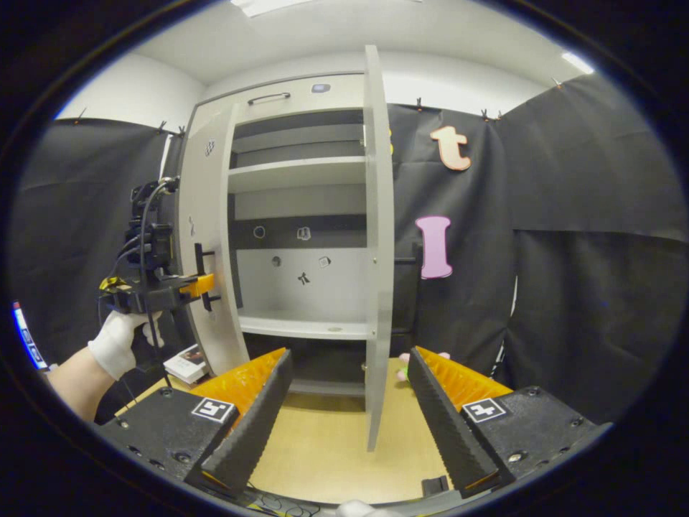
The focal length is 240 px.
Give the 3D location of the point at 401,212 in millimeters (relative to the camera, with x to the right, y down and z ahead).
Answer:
(72, -66, 280)

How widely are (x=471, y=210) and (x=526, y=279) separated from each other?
0.14 m

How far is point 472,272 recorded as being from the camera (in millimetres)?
282

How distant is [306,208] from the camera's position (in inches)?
8.86

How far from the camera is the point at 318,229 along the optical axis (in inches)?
8.94

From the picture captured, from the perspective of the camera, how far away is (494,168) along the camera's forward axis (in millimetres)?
260

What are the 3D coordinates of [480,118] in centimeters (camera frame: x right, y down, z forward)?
(21.6, -25.9, 25.4)

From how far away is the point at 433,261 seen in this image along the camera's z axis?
0.918 ft

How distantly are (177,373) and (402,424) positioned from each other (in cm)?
21.9

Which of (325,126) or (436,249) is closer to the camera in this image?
(325,126)

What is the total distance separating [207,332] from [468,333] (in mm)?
333

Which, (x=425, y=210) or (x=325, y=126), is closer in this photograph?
(x=325, y=126)

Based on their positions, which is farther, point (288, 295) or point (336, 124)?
point (288, 295)

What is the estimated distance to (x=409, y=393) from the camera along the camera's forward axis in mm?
193

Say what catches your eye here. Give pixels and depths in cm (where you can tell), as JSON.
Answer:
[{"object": "wooden floor", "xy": [332, 446]}, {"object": "grey shoe cabinet", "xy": [290, 97], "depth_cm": 12.1}, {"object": "booklet", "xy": [189, 363], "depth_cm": 17.2}]

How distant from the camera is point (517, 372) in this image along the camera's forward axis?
0.24m

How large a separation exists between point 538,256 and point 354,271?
9.66 inches

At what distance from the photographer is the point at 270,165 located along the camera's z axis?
5.26 inches
